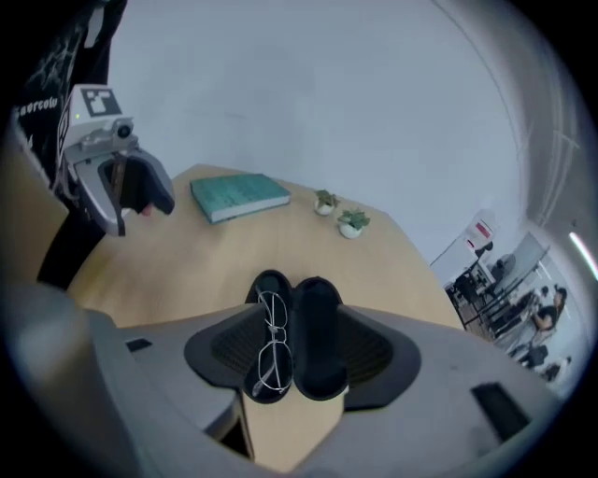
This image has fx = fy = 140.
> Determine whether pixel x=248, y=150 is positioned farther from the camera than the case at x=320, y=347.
yes
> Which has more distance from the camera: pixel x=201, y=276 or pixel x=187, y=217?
pixel x=187, y=217
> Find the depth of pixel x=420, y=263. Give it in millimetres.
around 447 millimeters
